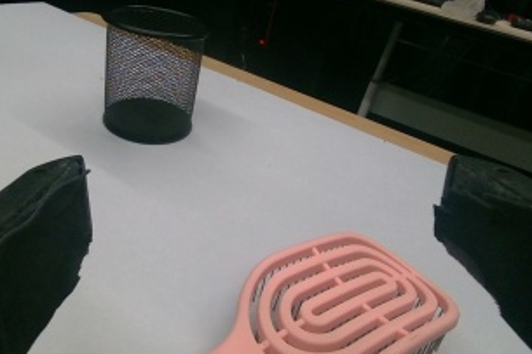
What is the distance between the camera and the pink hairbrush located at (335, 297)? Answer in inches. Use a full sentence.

The camera is separated from the pink hairbrush located at (335, 297) by 7.1 inches.

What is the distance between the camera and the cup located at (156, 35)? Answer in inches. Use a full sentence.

The camera is separated from the cup located at (156, 35) by 11.1 inches.

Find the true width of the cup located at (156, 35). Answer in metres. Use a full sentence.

To grasp the cup located at (156, 35), the gripper must open about 0.077 metres.

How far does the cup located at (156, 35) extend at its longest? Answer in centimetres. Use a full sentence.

The true length of the cup located at (156, 35), not its pixel size, is 12.4 centimetres.

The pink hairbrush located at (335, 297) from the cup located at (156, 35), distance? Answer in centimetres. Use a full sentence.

The estimated distance from the cup located at (156, 35) to the pink hairbrush located at (335, 297) is 21.3 centimetres.

